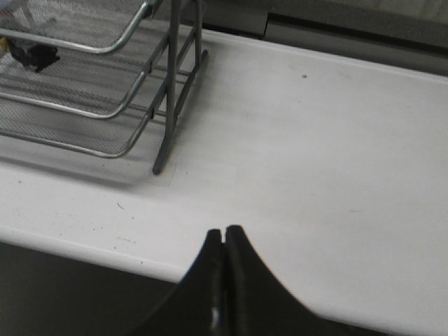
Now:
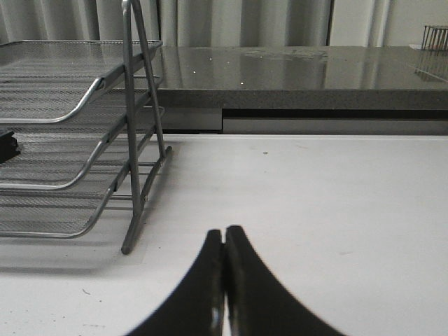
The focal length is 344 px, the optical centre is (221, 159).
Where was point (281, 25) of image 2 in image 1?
out of view
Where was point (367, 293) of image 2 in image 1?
[363, 254]
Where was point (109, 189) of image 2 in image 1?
[146, 116]
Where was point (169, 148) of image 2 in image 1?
[206, 52]
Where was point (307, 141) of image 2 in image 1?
[352, 67]
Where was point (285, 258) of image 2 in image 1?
[299, 206]
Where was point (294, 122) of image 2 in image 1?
[344, 42]
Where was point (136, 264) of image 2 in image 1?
[164, 186]
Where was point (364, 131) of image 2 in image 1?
[416, 66]
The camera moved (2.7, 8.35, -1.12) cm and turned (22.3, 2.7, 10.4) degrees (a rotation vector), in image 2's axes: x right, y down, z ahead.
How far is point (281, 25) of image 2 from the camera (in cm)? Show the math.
In image 1: out of view, so can't triangulate
Estimated depth ≈ 117.8 cm
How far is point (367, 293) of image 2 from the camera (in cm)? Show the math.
In image 1: (363, 254)
Lens distortion: small
Corrected for the turn = (363, 254) rotated by (-22.3, -2.7, -10.4) degrees = (400, 386)
Shift in y = 386 - 293 = 93 px
Pixels from centre = 386 - 159 = 227 px
Depth = (focal length * move down - pixels from centre * move ahead) / shift = (344 * 8.35 - 227 * (-1.12)) / 93 = (2872.4 - (-254.24)) / 93 = 3126.64 / 93 = 33.6 cm
